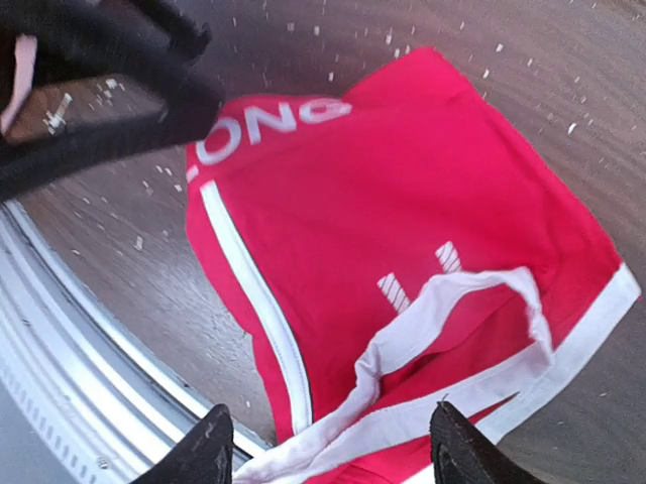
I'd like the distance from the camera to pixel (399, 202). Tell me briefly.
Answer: The camera is separated from pixel (399, 202) by 0.145m.
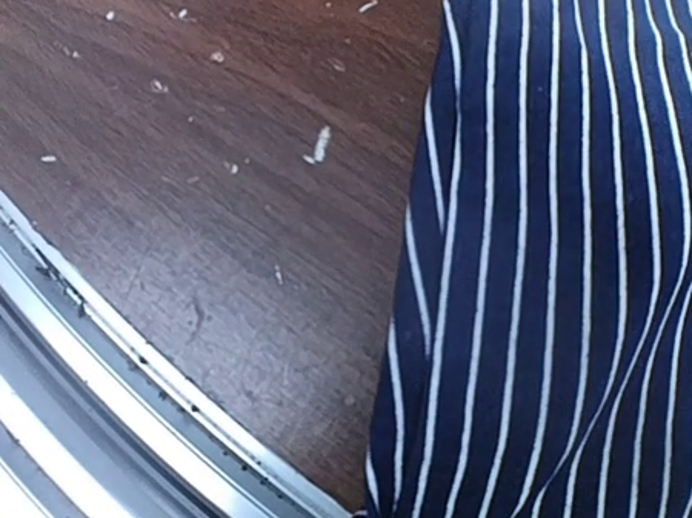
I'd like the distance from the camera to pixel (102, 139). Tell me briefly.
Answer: The camera is separated from pixel (102, 139) by 0.107m.
